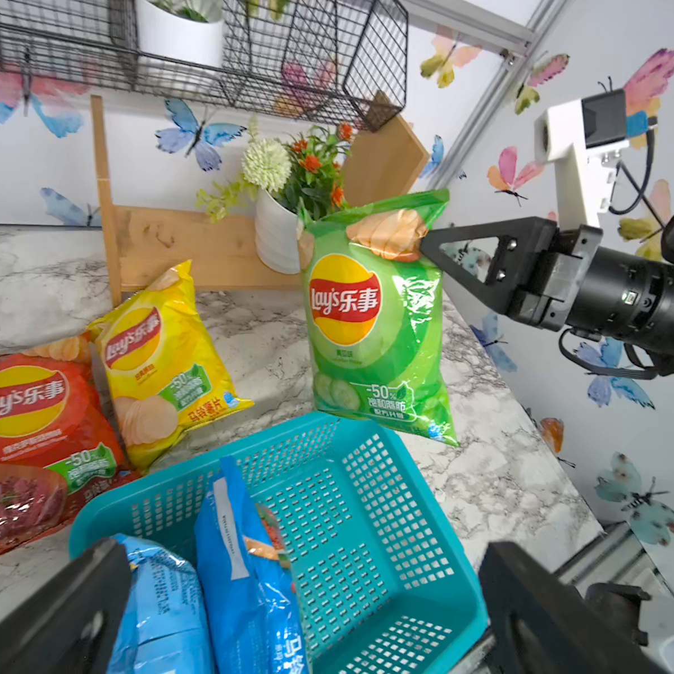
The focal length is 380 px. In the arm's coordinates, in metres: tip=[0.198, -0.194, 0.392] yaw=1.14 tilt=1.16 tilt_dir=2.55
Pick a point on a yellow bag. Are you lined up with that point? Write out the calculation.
Yellow bag: pixel (169, 382)
Going straight down, the gripper lands at: (192, 620)
Error right in the picture ≈ -0.051 m
Error up in the picture ≈ 0.202 m
Picture right, in the arm's axes = (cos(yaw), sin(yaw)) = (cos(1.14), sin(1.14)) = (0.418, 0.909)
Picture up, in the arm's axes = (-sin(yaw), cos(yaw)) = (-0.909, 0.418)
Move = error right · picture right + error up · picture up = -0.051 · (0.418, 0.909) + 0.202 · (-0.909, 0.418) = (-0.205, 0.038) m
Target = tip + move = (0.198, -0.194) + (-0.205, 0.038) = (-0.007, -0.156) m
Distance to move = √((-0.205)² + 0.038²) = 0.208 m
Lined up (within 0.02 m)? 0.208 ≥ 0.02, so no
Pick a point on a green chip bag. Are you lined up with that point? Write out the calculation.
Green chip bag: pixel (372, 286)
Going straight down, the gripper lands at: (192, 620)
Error right in the picture ≈ 0.084 m
Error up in the picture ≈ 0.195 m
Picture right, in the arm's axes = (cos(yaw), sin(yaw)) = (cos(1.14), sin(1.14)) = (0.418, 0.909)
Picture up, in the arm's axes = (-sin(yaw), cos(yaw)) = (-0.909, 0.418)
Move = error right · picture right + error up · picture up = 0.084 · (0.418, 0.909) + 0.195 · (-0.909, 0.418) = (-0.142, 0.158) m
Target = tip + move = (0.198, -0.194) + (-0.142, 0.158) = (0.056, -0.036) m
Distance to move = √((-0.142)² + 0.158²) = 0.212 m
Lined up (within 0.02 m)? 0.212 ≥ 0.02, so no
